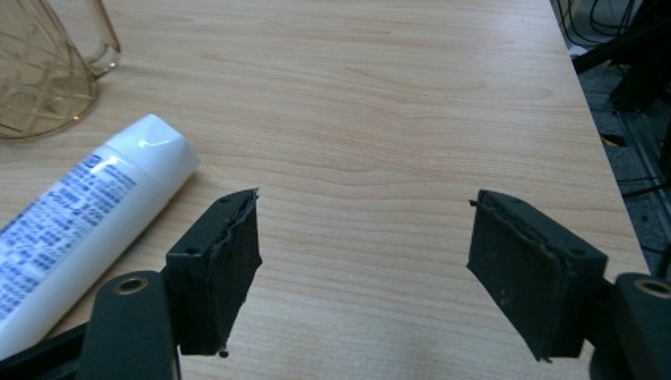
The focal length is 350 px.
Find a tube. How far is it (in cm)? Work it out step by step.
Pixel: (65, 238)
Edge pixels: (39, 198), (109, 264)
Apparent span = √((109 - 39)² + (264 - 198)²) = 96 px
Real span ≈ 3.8 cm
Depth = focal length · real span / apparent span = 350 · 3.8 / 96 = 13.9 cm
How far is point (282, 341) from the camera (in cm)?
13.5
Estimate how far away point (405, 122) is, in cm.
21.3
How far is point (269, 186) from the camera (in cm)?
18.4
